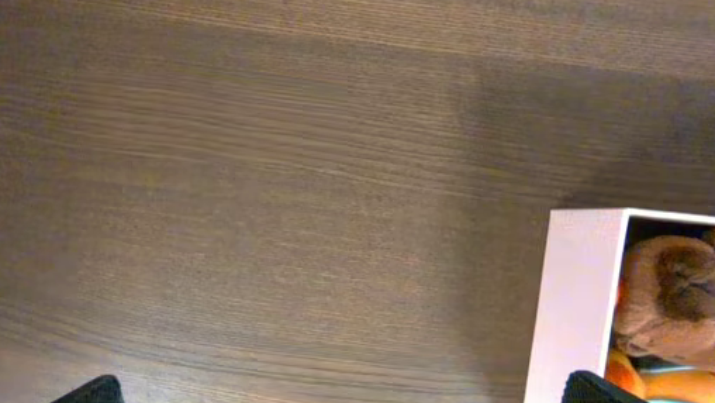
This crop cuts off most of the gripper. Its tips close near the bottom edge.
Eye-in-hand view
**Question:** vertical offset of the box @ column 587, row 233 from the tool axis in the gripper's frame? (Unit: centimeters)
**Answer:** 4.8 cm down.

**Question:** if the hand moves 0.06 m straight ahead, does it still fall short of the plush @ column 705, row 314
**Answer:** Yes.

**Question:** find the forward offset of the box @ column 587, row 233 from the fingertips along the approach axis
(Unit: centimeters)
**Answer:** About 17.9 cm.

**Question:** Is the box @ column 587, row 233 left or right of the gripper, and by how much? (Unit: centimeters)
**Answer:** 14.3 cm right.

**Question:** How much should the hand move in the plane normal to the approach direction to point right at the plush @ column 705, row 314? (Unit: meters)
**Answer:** 0.190 m right; 0.072 m down.

